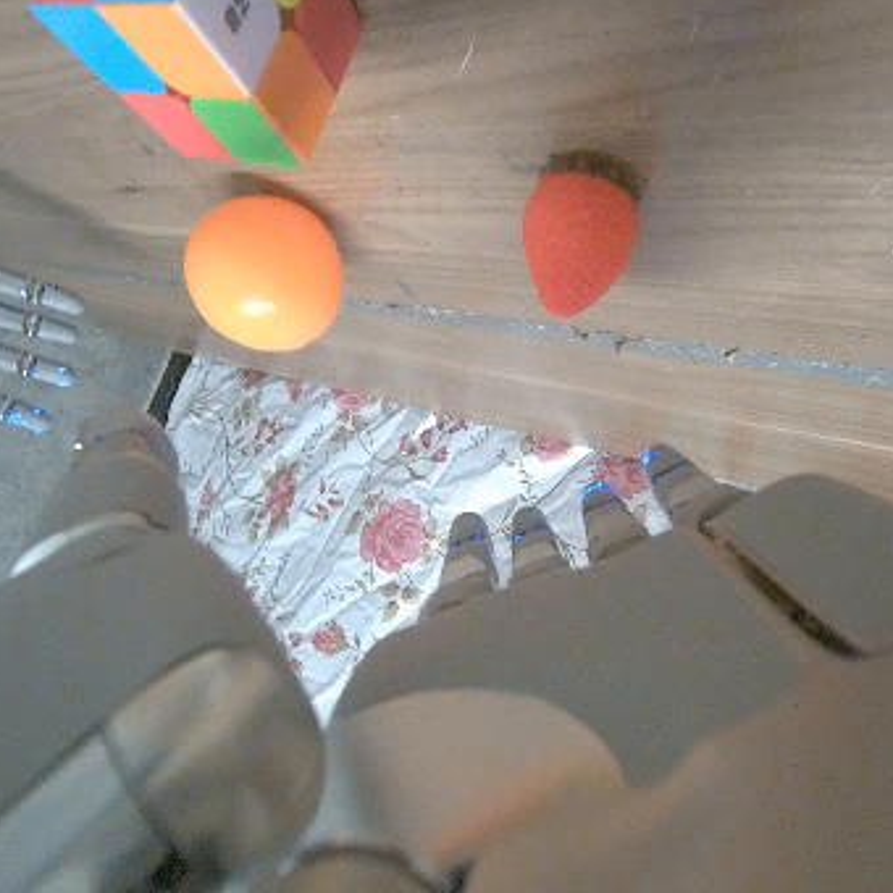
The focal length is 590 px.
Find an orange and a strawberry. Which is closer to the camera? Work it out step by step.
Orange: pixel (266, 269), depth ≈ 27.7 cm
Strawberry: pixel (579, 237), depth ≈ 19.4 cm
Compare the depths: 19.4 < 27.7
Closer to the camera: strawberry
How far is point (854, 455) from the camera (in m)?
0.38
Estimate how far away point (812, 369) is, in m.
0.29
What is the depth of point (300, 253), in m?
0.28
